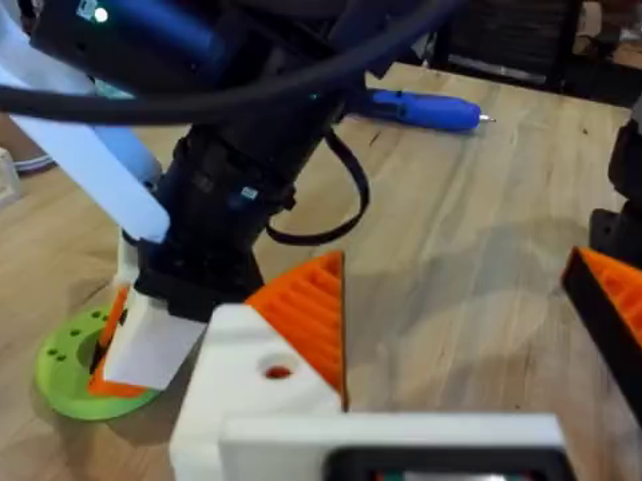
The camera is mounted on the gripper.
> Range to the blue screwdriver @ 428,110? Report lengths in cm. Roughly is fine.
Somewhere near 67 cm.
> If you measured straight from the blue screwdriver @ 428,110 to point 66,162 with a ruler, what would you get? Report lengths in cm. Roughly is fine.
Roughly 56 cm in a straight line.
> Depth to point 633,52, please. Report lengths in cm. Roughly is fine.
Around 155 cm.
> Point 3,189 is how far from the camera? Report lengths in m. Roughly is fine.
0.49 m or so.
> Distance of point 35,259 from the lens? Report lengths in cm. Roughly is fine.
43 cm from the camera.
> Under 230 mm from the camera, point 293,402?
yes
